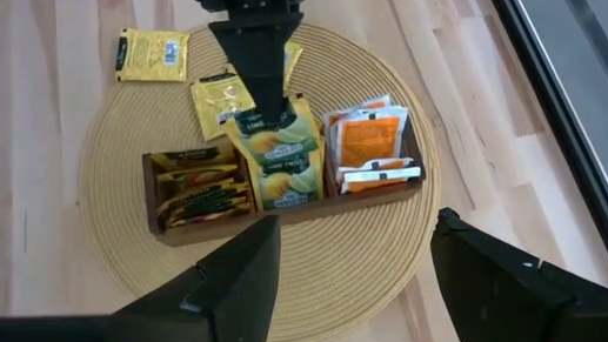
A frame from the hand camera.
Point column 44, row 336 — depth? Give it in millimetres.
Point column 44, row 336 sits about 36 mm away.
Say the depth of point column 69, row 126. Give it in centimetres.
I'd say 41.3 cm.
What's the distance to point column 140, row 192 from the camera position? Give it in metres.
Estimated at 0.391 m.
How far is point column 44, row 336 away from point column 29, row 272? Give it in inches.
Roughly 16.1 in.
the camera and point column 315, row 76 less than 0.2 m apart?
Nope
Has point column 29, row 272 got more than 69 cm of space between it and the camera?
Nope
